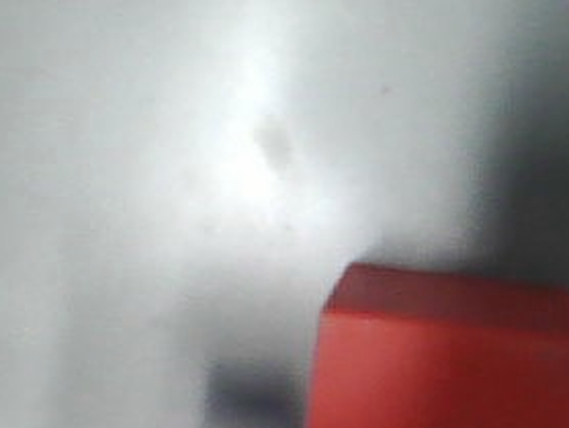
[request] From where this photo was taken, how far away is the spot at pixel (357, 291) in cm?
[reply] 13.3
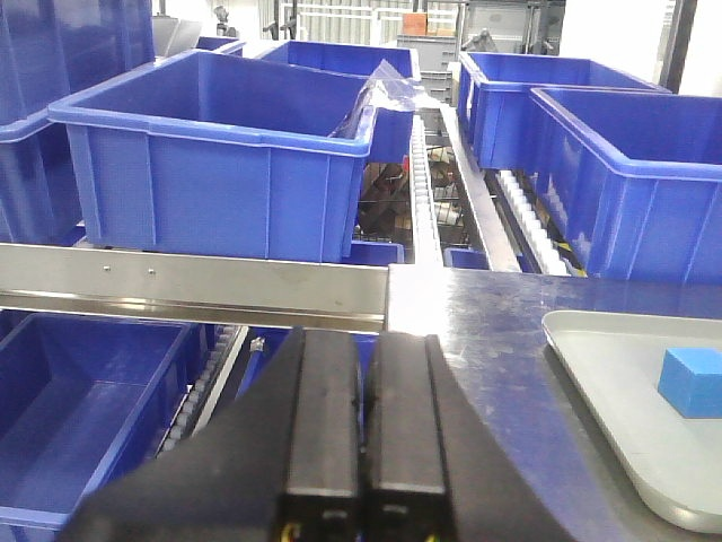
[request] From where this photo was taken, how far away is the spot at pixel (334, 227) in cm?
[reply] 64.3
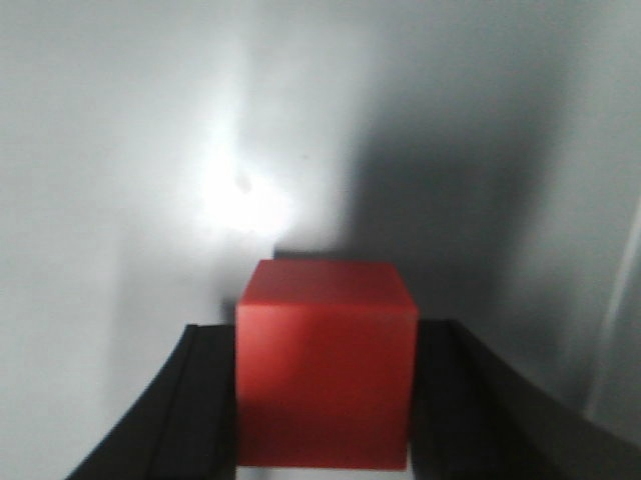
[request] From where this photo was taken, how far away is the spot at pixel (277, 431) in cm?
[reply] 9.4
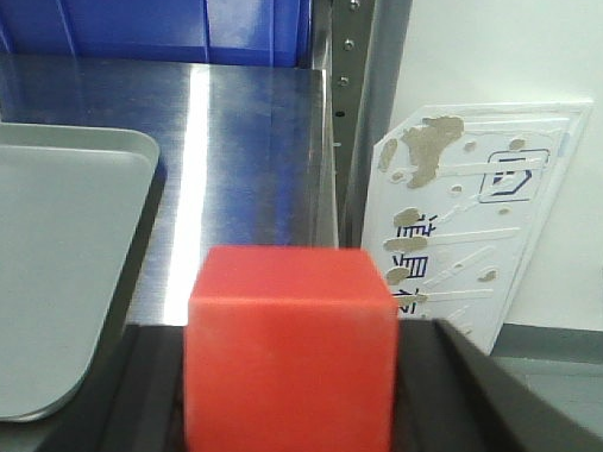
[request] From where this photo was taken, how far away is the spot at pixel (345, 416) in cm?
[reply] 9.5
